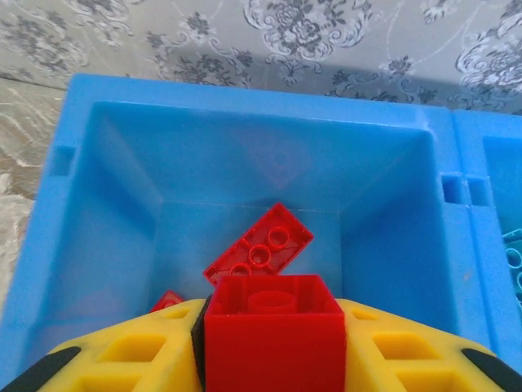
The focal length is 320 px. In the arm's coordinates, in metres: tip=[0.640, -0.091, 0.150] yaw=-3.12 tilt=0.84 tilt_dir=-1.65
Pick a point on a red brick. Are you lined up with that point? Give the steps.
Red brick: pixel (273, 338)
Going straight down, the gripper lands at: (269, 317)
Offset right in the picture: about -0.002 m
Offset up in the picture: about -0.005 m
Picture right, in the arm's axes = (cos(yaw), sin(yaw)) = (cos(-3.12), sin(-3.12)) = (-1.000, -0.022)
Picture up, in the arm's axes = (-sin(yaw), cos(yaw)) = (0.022, -1.000)
Move = offset right * picture right + offset up * picture up = -0.002 * (-1.000, -0.022) + (-0.005) * (0.022, -1.000) = (0.002, 0.005) m
New position = tip + move = (0.640, -0.091) + (0.002, 0.005) = (0.642, -0.086) m
Length of the move = sqrt(0.002^2 + 0.005^2) = 0.005 m
Lined up (within 0.02 m)? 0.005 < 0.02, so yes
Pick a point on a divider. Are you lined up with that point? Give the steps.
Divider: pixel (457, 192)
Going straight down, the gripper lands at: (269, 317)
Offset right in the picture: about 0.072 m
Offset up in the picture: about 0.044 m
Picture right, in the arm's axes = (cos(yaw), sin(yaw)) = (cos(-3.12), sin(-3.12)) = (-1.000, -0.022)
Picture up, in the arm's axes = (-sin(yaw), cos(yaw)) = (0.022, -1.000)
Move = offset right * picture right + offset up * picture up = 0.072 * (-1.000, -0.022) + 0.044 * (0.022, -1.000) = (-0.071, -0.046) m
New position = tip + move = (0.640, -0.091) + (-0.071, -0.046) = (0.569, -0.137) m
Length of the move = sqrt((-0.071)^2 + (-0.046)^2) = 0.085 m
Lined up (within 0.02 m)? 0.085 >= 0.02, so no
